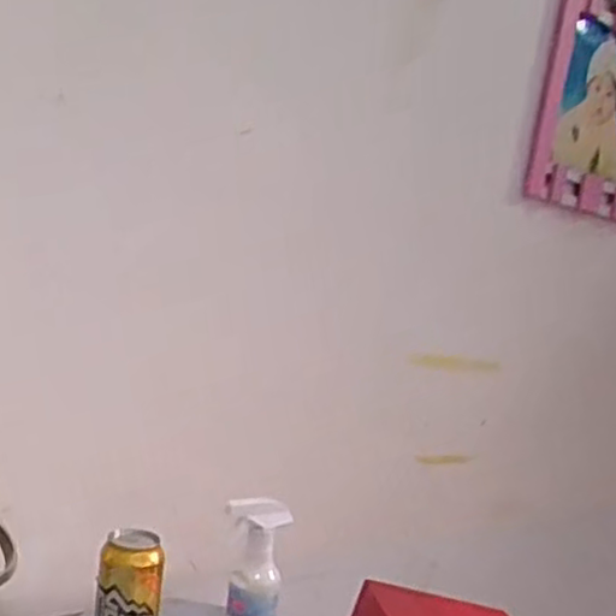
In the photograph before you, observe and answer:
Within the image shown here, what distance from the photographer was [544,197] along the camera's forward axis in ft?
4.73

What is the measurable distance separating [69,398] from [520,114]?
2.827 feet

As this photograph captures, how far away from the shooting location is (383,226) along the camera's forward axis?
5.082ft

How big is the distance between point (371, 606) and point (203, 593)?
0.28 meters

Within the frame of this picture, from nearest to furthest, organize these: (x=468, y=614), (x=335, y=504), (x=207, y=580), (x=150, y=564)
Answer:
(x=150, y=564) < (x=468, y=614) < (x=207, y=580) < (x=335, y=504)

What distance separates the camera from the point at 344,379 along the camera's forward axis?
58.49 inches

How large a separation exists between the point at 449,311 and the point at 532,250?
18.5 cm

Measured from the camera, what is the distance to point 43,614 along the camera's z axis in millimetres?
953

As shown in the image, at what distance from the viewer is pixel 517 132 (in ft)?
4.65

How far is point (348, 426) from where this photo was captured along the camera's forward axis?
147.8cm

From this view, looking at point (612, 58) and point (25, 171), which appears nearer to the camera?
point (25, 171)

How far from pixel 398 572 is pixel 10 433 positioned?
2.469ft

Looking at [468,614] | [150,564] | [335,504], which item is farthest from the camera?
[335,504]

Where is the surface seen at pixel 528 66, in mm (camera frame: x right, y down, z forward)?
(343, -373, 1394)

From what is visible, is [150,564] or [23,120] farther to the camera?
[23,120]

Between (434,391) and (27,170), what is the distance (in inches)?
32.24

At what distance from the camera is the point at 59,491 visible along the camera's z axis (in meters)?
0.97

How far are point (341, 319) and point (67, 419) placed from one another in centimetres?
63.1

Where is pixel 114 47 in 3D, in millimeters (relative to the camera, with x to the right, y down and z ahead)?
(-222, -295, 971)

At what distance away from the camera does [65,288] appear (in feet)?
3.28

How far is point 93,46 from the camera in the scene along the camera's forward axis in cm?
96.2

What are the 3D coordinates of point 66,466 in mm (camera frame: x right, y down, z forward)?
(-295, 193, 978)

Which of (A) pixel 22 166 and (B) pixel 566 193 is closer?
(A) pixel 22 166
